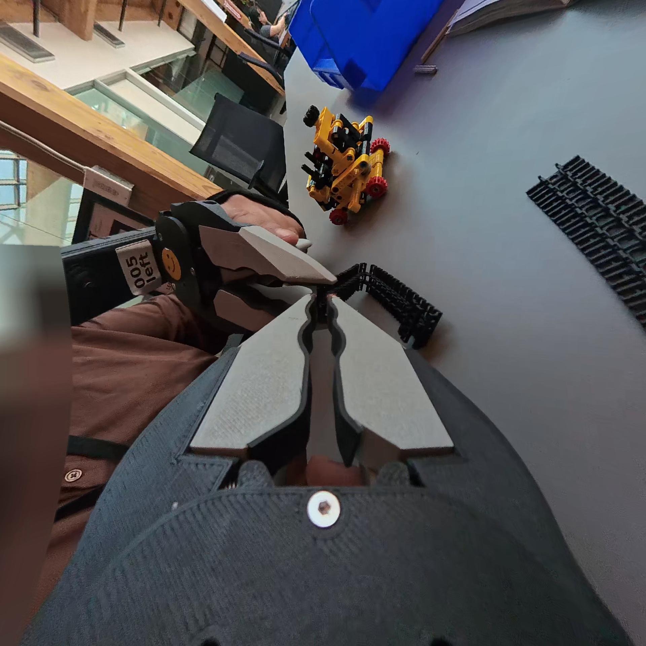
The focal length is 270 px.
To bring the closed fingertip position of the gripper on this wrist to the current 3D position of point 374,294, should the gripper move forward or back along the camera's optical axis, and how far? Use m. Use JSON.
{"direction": "forward", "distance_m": 0.028}

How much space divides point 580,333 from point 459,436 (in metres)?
0.070

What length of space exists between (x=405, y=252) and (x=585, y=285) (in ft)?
0.328

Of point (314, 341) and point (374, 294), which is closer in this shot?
point (374, 294)

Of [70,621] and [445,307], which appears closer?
[70,621]

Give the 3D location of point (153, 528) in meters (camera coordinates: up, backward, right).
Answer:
(-0.036, -0.047, -0.029)

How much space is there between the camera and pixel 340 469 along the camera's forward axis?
0.536 feet

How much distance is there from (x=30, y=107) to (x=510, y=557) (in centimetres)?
122.2

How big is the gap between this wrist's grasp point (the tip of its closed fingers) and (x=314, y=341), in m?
0.091

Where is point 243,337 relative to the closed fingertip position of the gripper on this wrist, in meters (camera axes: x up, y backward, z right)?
(-0.043, -0.393, -0.160)

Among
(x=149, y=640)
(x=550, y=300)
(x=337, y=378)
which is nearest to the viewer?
(x=149, y=640)

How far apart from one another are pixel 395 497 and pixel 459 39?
330 millimetres

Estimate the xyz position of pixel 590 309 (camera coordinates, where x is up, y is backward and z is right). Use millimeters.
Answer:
(5, -97, 96)

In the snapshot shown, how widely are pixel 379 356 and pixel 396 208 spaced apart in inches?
6.29

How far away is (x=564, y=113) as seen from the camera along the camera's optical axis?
130 millimetres

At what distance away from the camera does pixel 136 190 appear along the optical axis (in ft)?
2.940

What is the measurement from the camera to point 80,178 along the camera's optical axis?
84.5 cm

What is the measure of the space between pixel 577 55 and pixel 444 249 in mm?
109

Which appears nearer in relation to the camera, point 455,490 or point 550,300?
point 455,490

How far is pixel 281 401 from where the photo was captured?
0.075 meters

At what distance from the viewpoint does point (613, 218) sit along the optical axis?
98 mm

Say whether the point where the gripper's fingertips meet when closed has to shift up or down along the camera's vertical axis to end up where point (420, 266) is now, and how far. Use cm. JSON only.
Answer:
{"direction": "up", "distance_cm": 2.1}

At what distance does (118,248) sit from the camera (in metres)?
0.189

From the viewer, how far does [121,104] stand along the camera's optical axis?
369.2cm

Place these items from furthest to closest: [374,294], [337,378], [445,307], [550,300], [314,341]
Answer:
[314,341] > [374,294] > [445,307] > [550,300] > [337,378]

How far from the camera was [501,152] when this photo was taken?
0.151 metres

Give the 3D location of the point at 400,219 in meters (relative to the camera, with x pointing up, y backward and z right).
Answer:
(0.077, -0.201, 0.058)
